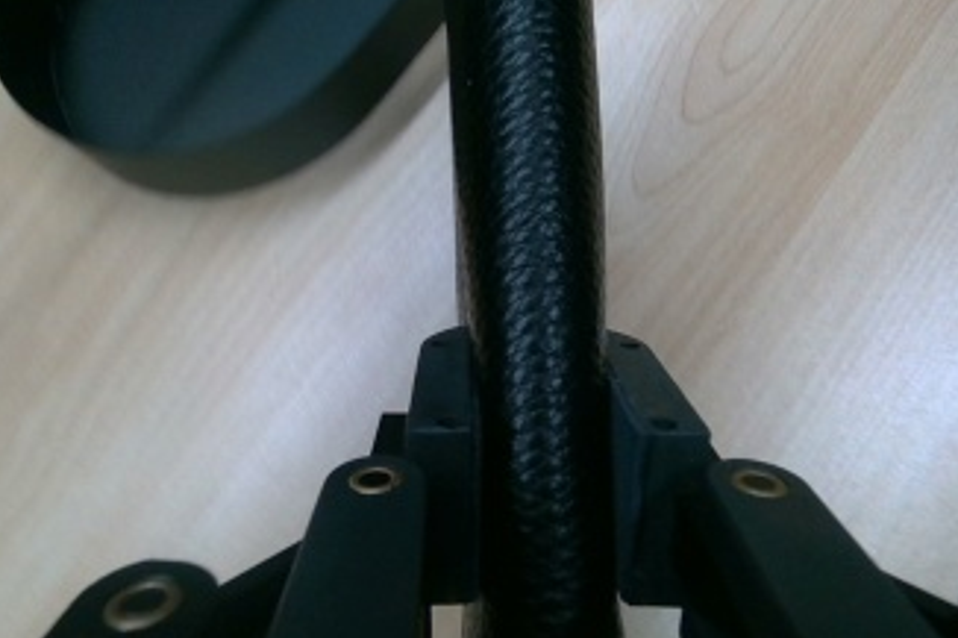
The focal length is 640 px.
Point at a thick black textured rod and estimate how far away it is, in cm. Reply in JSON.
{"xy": [542, 636], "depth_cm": 8.2}
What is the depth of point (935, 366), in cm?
17.7
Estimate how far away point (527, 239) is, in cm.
9.1
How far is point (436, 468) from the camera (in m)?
0.08
